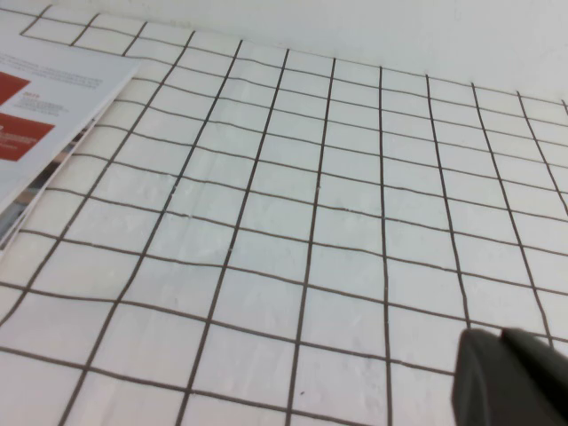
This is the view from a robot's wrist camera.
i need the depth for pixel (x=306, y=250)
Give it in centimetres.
34.0 centimetres

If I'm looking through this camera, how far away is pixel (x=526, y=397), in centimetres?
8.8 centimetres

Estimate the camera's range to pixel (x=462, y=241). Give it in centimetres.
37.2 centimetres

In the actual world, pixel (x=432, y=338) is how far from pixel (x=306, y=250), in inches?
3.6 inches

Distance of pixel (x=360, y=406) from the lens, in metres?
0.265 metres

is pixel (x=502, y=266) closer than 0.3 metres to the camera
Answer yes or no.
no

